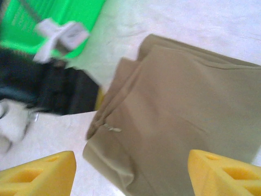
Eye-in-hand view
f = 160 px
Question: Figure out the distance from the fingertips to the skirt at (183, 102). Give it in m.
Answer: 0.166

